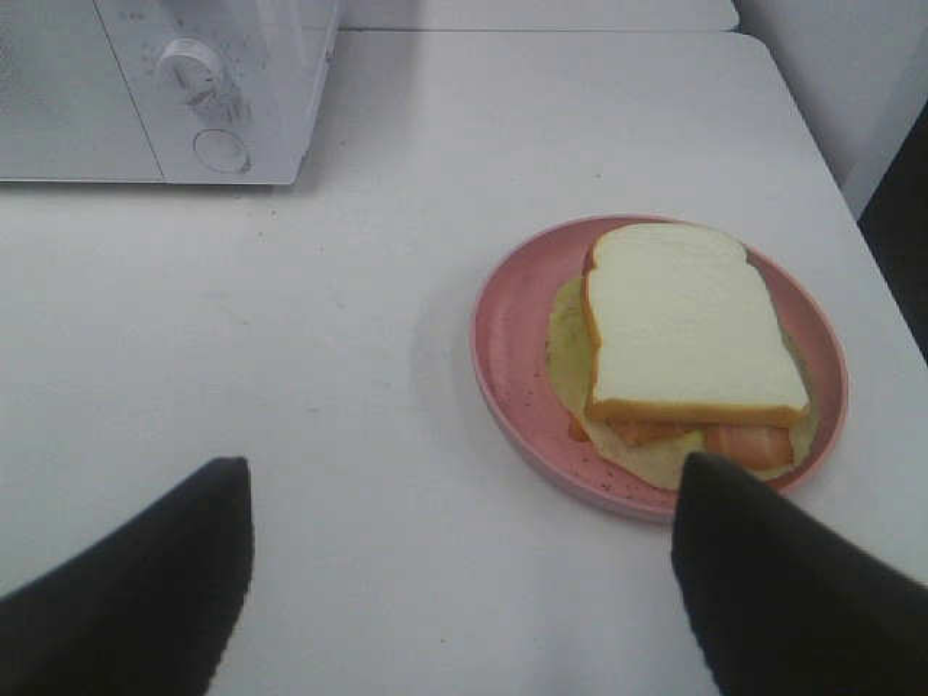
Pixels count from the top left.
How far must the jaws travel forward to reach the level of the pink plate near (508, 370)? Approx. 283 millimeters
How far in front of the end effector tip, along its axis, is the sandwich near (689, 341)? Approx. 250 millimeters
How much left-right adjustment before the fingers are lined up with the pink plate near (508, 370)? Right 32 millimeters
